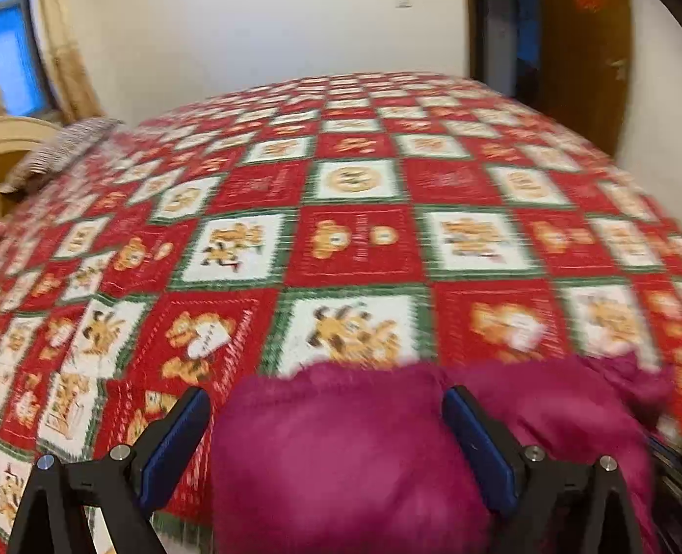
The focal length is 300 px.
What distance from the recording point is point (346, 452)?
8.3 centimetres

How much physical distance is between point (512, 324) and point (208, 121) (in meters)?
0.71

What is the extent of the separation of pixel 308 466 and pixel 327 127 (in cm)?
43.1

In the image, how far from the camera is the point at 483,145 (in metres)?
0.34

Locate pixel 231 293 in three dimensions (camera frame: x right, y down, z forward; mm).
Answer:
(-72, 10, 192)

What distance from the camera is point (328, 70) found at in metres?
1.64

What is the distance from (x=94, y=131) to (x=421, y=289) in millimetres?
1538

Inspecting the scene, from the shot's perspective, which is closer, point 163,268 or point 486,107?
point 163,268

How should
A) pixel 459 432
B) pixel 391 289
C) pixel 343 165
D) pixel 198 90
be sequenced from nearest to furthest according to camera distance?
pixel 459 432 → pixel 391 289 → pixel 343 165 → pixel 198 90

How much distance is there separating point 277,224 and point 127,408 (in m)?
0.18

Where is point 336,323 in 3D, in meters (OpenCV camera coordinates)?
(-0.003, 0.026, 0.169)

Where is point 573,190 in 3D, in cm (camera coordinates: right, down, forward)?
(27.0, -10.7, 26.4)

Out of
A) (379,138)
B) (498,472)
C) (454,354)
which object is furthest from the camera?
(379,138)

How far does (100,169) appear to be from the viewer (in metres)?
0.54

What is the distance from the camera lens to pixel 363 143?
13.68 inches

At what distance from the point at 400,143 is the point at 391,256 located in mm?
209

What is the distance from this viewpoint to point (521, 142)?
362 mm

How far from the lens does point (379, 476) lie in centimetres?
7.6

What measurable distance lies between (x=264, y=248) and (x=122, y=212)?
0.862 ft

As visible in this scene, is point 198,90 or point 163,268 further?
point 198,90

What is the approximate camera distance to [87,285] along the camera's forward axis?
8.91 inches

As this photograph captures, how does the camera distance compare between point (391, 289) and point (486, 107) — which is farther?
point (486, 107)

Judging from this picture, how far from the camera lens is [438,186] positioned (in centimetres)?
26.7
